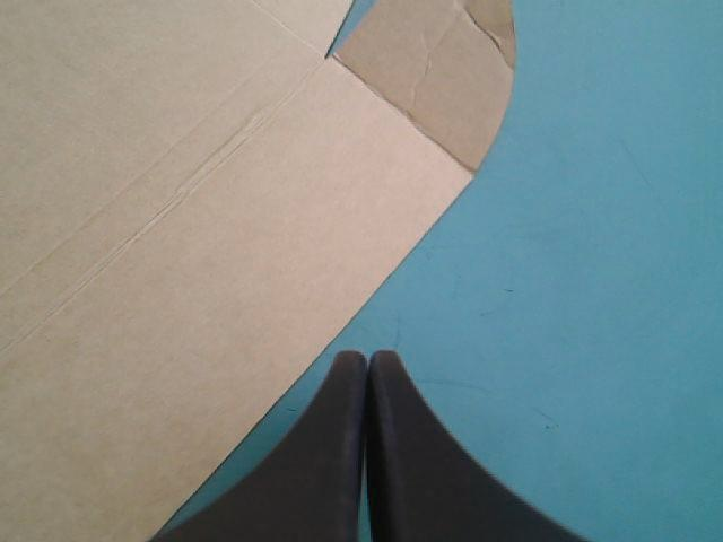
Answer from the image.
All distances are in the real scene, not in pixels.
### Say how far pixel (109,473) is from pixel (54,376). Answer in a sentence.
Pixel (109,473) and pixel (54,376) sit about 4.6 centimetres from each other.

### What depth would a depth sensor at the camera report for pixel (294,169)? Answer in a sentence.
The range from the camera to pixel (294,169) is 27.7 centimetres.

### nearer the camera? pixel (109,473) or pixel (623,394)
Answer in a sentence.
For pixel (109,473) versus pixel (623,394), closer to the camera is pixel (109,473).

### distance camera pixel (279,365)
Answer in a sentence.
From where the picture was taken, pixel (279,365) is about 24.7 centimetres away.

